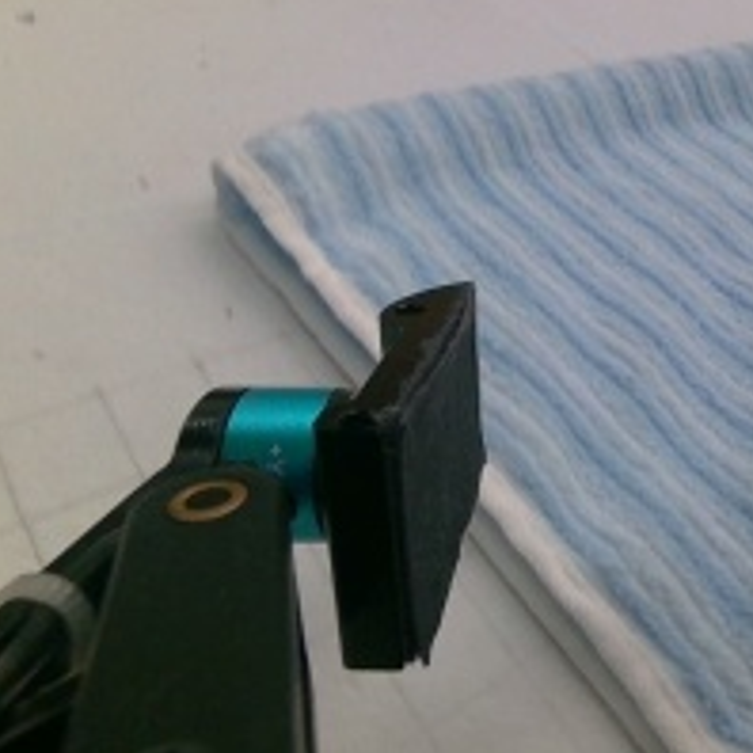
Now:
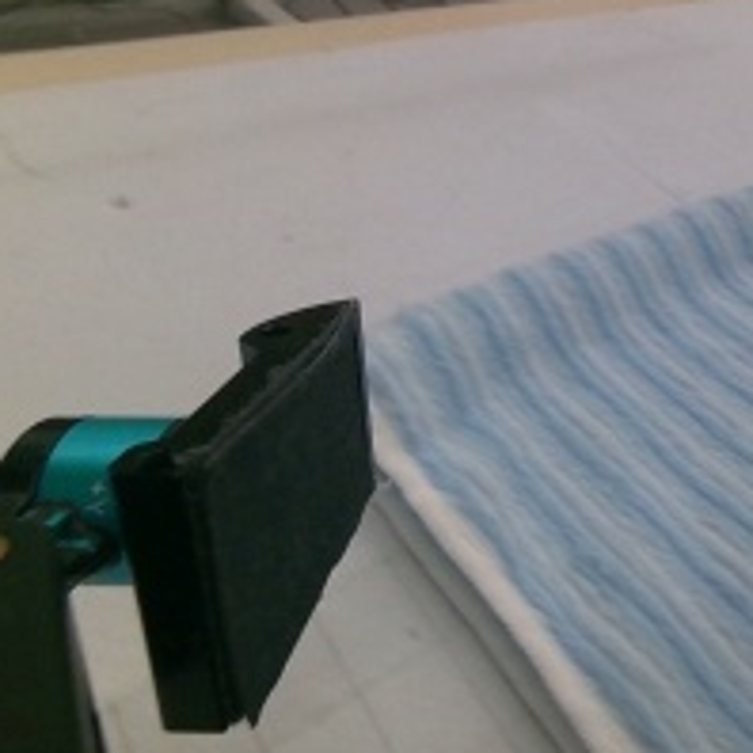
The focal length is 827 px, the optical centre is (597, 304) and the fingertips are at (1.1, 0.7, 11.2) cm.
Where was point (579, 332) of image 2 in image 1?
[491, 157]
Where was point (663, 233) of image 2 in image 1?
[584, 82]
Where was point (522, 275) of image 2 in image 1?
[439, 100]
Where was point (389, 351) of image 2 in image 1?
[296, 143]
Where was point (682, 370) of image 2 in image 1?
[590, 200]
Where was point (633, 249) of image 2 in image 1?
[552, 92]
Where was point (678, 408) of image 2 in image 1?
[583, 230]
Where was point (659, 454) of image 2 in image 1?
[561, 264]
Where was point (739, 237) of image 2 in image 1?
[658, 97]
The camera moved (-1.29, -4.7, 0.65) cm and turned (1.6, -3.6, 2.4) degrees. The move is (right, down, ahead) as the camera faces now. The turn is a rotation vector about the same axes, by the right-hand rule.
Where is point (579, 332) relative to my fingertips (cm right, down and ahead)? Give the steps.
Same point in image 1: (491, 157)
Lens distortion: small
With the camera's turn undone = (491, 157) rotated by (-1.6, 3.6, -2.4) degrees = (538, 185)
Disparity in y = 185 - 332 = -147 px
Pixels from centre = 185 - 304 = -119 px
Depth = (focal length * move down - pixels from centre * move ahead) / disparity = (827 * (-4.7) - (-119) * 0.65) / (-147) = (-3886.9 - (-77.35)) / (-147) = -3809.55 / (-147) = 25.9 cm
Right of the camera = (x - centre x) * depth / focal length = (579 - 597) * 25.9 / 827 = -0.6 cm
Down from the camera = (y - centre y) * depth / focal length = (332 - 304) * 25.9 / 827 = 0.9 cm
From the fingertips = (right, down, depth) - fingertips = (-0.6, 0.9, 25.9) - (1.1, 0.7, 11.2) = (-1.7, 0.2, 14.7) cm
Would the fingertips close on that exact spot? no
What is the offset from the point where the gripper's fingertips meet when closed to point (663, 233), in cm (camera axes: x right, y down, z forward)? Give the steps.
Same point in image 1: (584, 82)
Lens distortion: small
With the camera's turn undone = (584, 82) rotated by (-1.6, 3.6, -2.4) degrees = (627, 106)
Disparity in y = 106 - 233 = -127 px
Pixels from centre = 106 - 304 = -198 px
Depth = (focal length * move down - pixels from centre * move ahead) / disparity = (827 * (-4.7) - (-198) * 0.65) / (-127) = (-3886.9 - (-128.7)) / (-127) = -3758.2 / (-127) = 29.6 cm
Right of the camera = (x - centre x) * depth / focal length = (663 - 597) * 29.6 / 827 = 2.4 cm
Down from the camera = (y - centre y) * depth / focal length = (233 - 304) * 29.6 / 827 = -2.5 cm
From the fingertips = (right, down, depth) - fingertips = (2.4, -2.5, 29.6) - (1.1, 0.7, 11.2) = (1.3, -3.2, 18.4) cm
Would the fingertips close on that exact spot? no
